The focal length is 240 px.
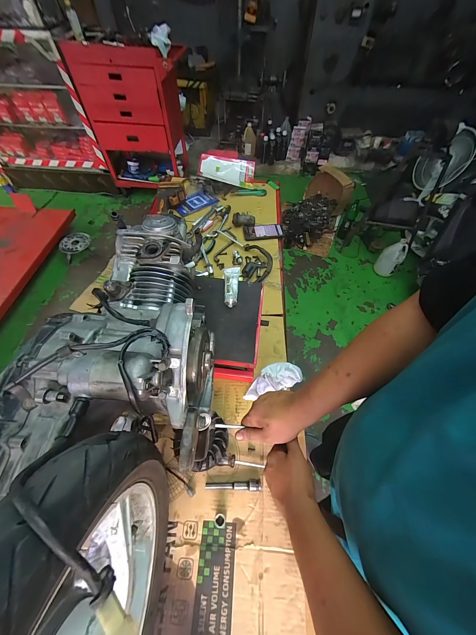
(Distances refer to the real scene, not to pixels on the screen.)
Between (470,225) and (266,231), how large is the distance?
121.5 cm

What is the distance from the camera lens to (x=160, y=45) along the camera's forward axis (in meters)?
1.64

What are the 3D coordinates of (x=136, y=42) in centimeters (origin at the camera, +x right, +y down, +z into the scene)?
(-66.8, -180.6, 158.0)

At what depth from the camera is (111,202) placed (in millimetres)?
2278

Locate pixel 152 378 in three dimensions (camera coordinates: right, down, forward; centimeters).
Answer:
(-10.5, 7.5, 29.6)

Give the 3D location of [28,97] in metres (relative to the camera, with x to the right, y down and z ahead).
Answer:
(-1.612, -1.690, 1.849)

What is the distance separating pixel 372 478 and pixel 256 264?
0.74 meters

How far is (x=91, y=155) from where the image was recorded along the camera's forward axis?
6.866ft

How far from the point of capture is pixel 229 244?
3.148ft

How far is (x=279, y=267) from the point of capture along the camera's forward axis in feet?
2.96

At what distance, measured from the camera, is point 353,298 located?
5.684ft

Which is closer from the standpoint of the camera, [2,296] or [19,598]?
[19,598]

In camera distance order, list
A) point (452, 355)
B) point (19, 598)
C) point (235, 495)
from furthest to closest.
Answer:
1. point (235, 495)
2. point (452, 355)
3. point (19, 598)

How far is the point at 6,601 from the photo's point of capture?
146mm

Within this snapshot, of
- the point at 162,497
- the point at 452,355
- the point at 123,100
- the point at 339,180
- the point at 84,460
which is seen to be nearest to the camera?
the point at 452,355

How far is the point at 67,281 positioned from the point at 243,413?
5.909ft

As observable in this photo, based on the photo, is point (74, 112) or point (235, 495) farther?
point (74, 112)

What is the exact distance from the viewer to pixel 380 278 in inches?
72.82

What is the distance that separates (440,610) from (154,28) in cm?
266.8

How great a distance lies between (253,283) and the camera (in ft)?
2.13

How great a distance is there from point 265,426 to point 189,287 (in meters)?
0.28

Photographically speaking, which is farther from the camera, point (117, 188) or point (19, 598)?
point (117, 188)

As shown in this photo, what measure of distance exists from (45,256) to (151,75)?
4.627ft
